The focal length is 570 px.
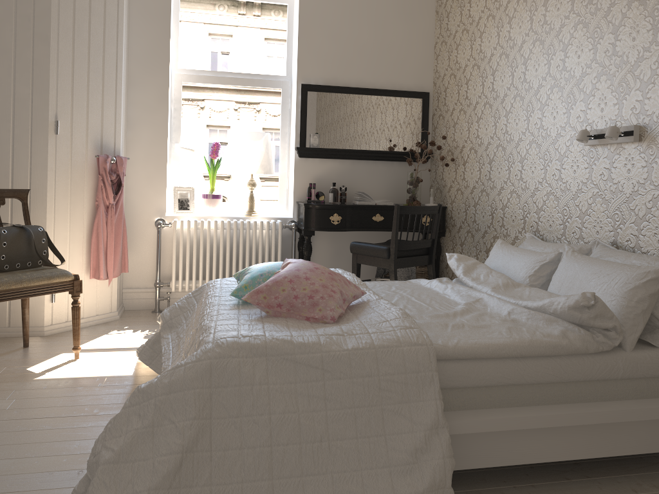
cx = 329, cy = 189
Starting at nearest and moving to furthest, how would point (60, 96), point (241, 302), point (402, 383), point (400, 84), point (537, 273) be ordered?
point (402, 383) < point (241, 302) < point (537, 273) < point (60, 96) < point (400, 84)

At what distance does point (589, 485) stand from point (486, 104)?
2.43m

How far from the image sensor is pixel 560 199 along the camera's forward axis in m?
2.94

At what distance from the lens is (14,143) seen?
133 inches

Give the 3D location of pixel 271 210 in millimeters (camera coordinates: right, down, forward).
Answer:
(-474, 164, 4618)

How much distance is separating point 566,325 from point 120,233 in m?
2.92

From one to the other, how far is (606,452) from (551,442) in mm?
212

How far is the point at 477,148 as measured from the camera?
385 centimetres

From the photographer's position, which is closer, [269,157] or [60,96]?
[60,96]

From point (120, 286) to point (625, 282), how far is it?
10.6ft

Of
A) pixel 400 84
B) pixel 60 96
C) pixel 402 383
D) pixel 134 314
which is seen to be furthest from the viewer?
pixel 400 84

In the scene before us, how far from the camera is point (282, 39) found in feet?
15.3

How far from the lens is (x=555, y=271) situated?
246 cm

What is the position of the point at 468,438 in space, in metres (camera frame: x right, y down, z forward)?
(0.43, 0.77, 1.76)

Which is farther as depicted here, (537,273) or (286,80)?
(286,80)

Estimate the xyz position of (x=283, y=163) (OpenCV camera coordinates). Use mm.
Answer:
(-375, -213, 4632)

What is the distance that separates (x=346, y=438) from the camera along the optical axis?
5.25ft

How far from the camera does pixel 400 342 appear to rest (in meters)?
1.73

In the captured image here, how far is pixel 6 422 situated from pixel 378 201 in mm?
2764

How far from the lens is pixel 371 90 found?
178 inches

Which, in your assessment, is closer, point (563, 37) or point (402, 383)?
point (402, 383)

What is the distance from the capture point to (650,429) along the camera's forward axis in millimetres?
1908

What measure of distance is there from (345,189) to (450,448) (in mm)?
2899
